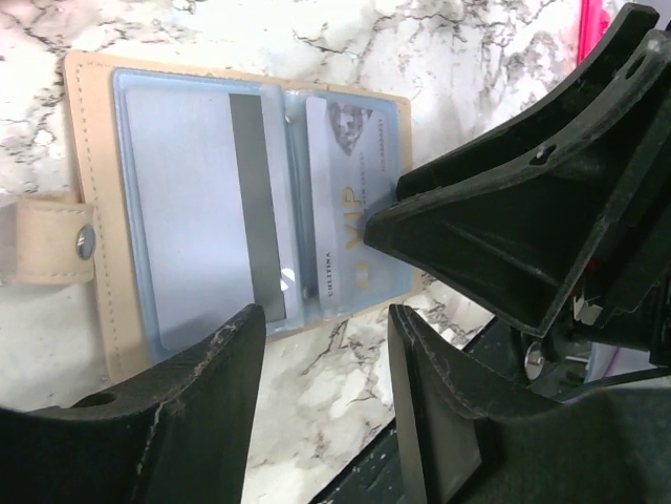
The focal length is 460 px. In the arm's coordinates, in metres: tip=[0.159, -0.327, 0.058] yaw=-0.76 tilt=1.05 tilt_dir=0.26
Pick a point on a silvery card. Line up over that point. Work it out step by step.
Silvery card: at (350, 123)
Going straight down, the gripper lands at: (251, 300)
Gap right in the picture ≈ 0.043 m
Gap up in the picture ≈ 0.075 m
Picture right, in the arm's axes = (cos(yaw), sin(yaw)) = (cos(-0.76), sin(-0.76)) = (0.725, -0.689)
Picture up, in the arm's axes = (-sin(yaw), cos(yaw)) = (0.689, 0.725)
Move = gap right × picture right + gap up × picture up = 0.043 × (0.725, -0.689) + 0.075 × (0.689, 0.725) = (0.083, 0.025) m
Goal = tip + move = (0.159, -0.327) + (0.083, 0.025) = (0.242, -0.302) m
Length of the move = √(0.083² + 0.025²) = 0.087 m
Lined up before the move (within 0.02 m)? 0.087 ≥ 0.02, so no
